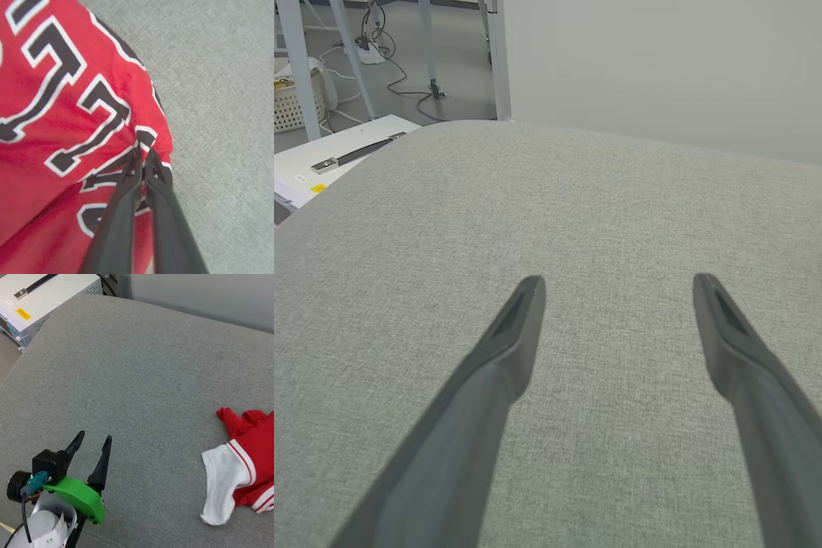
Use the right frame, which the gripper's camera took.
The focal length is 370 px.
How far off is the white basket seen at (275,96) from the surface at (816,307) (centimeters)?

Around 130.2 centimeters, point to point.

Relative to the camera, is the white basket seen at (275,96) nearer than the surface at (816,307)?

No.

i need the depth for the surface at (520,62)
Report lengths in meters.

About 0.615 meters from the camera.

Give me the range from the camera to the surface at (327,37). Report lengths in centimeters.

Looks like 183.4 centimeters.

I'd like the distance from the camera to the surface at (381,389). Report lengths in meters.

Around 0.197 meters.

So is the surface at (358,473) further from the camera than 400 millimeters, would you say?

No.

